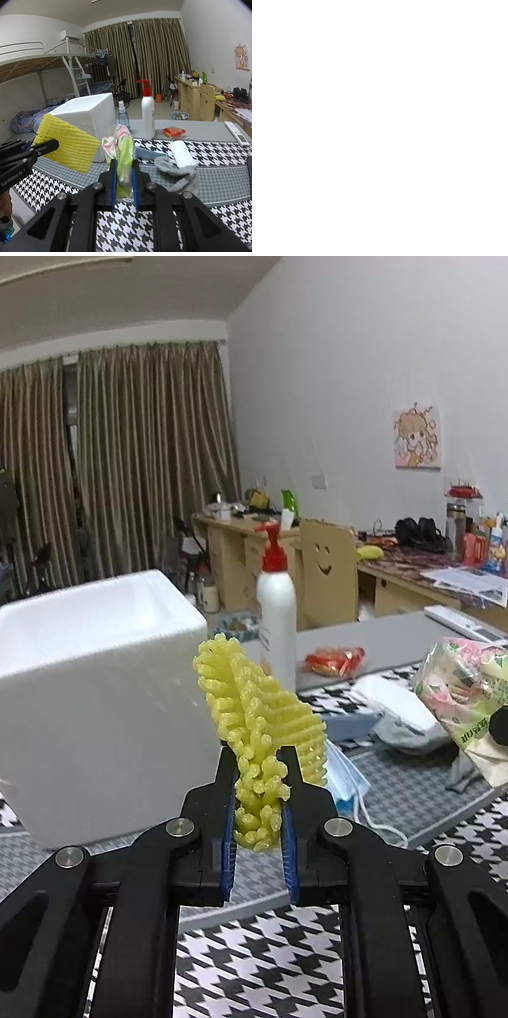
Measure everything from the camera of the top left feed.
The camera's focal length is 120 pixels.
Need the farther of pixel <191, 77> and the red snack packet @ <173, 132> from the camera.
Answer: pixel <191, 77>
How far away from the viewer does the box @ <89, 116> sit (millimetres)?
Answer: 261
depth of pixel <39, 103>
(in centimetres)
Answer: 206.5
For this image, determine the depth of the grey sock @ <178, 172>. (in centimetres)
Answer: 20.2
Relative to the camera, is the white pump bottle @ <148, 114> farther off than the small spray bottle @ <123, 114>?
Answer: No.
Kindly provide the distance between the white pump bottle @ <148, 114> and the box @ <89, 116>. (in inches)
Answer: 7.1
